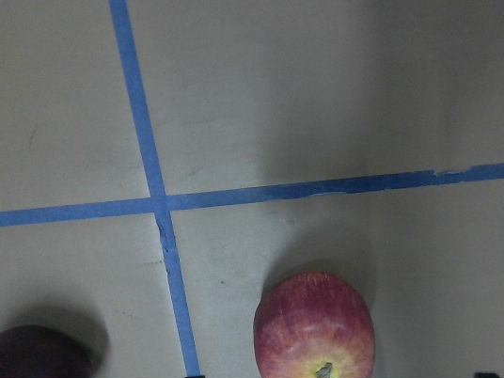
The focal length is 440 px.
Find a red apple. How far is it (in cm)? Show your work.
Location: (312, 326)
Endpoints: (254, 341), (374, 341)
Apparent size = 374 - 254 = 120 px
Actual size ≈ 6.9 cm
Depth = focal length × actual size / apparent size = 440 × 6.9 / 120 = 25.3 cm
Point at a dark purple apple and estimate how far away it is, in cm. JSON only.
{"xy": [44, 366], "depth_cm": 26.2}
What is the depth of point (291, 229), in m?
0.28
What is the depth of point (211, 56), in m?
0.25
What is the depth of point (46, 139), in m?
0.27
